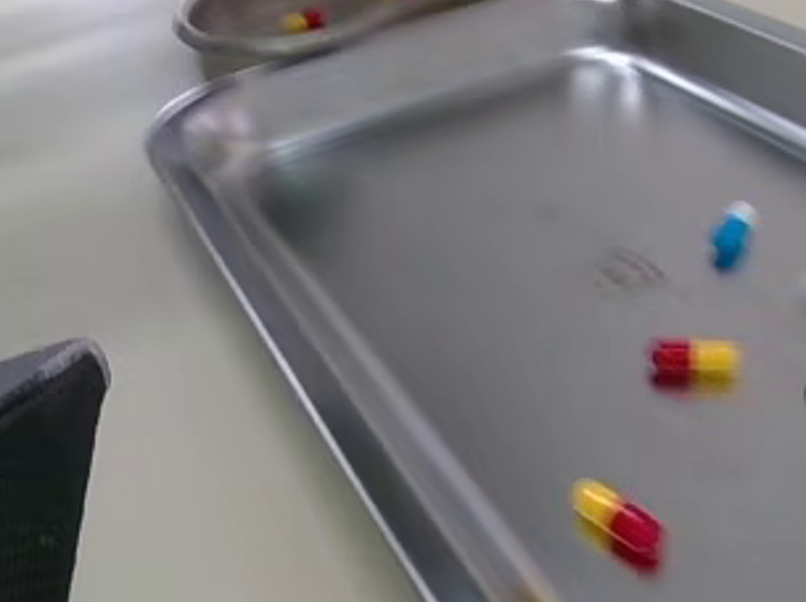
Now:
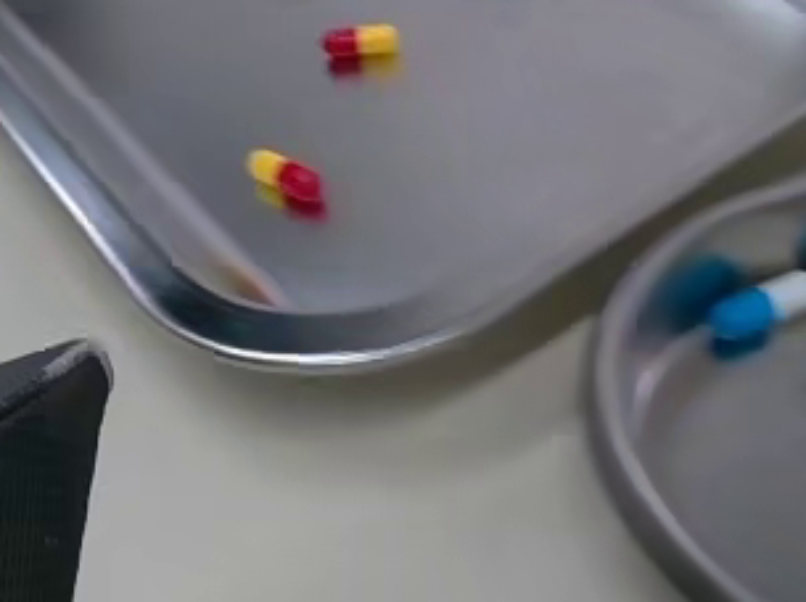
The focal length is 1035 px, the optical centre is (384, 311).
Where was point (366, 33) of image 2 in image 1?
[702, 348]
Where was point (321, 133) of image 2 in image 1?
[646, 460]
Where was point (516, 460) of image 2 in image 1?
out of view
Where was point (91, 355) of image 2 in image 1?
on the gripper
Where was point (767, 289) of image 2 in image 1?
out of view
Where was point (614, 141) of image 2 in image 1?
out of view
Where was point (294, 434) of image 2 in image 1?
out of view
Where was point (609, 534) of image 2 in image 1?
out of view
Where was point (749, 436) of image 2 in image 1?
out of view
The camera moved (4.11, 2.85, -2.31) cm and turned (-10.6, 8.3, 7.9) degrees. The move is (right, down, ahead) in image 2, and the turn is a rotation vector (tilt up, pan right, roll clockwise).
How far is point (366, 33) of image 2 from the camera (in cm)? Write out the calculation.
Match in image 1: (702, 348)
Lens distortion: small
With the camera's turn undone = (702, 348) rotated by (10.6, -8.3, -7.9) degrees = (536, 124)
Disparity in x = 536 - 366 = 170 px
Pixels from centre = 536 - 384 = 152 px
Depth = (focal length * move right - pixels from centre * move ahead) / disparity = (1035 * 4.11 - 152 * (-2.31)) / 170 = (4253.85 - (-351.12)) / 170 = 4604.97 / 170 = 27.1 cm
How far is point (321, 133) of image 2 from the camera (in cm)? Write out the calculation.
Match in image 1: (646, 460)
Lens distortion: small
With the camera's turn undone = (646, 460) rotated by (10.6, -8.3, -7.9) degrees = (494, 240)
Disparity in x = 494 - 321 = 173 px
Pixels from centre = 494 - 384 = 110 px
Depth = (focal length * move right - pixels from centre * move ahead) / disparity = (1035 * 4.11 - 110 * (-2.31)) / 173 = (4253.85 - (-254.1)) / 173 = 4507.95 / 173 = 26.1 cm
